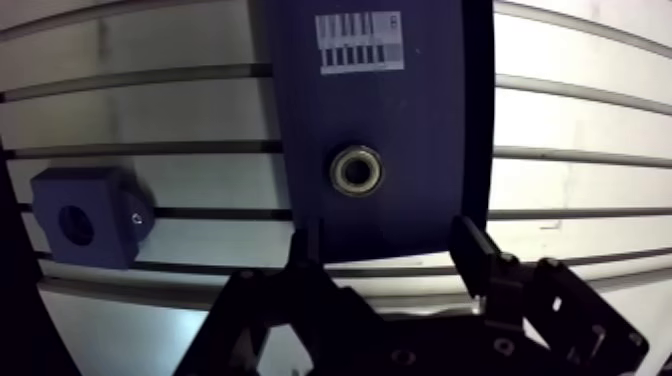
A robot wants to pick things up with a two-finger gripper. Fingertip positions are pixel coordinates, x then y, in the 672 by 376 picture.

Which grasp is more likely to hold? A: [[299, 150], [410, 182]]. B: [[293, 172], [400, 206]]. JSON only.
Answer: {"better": "A", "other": "blocked"}

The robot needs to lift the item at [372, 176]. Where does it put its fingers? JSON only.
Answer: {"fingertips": [[323, 116], [382, 217]]}

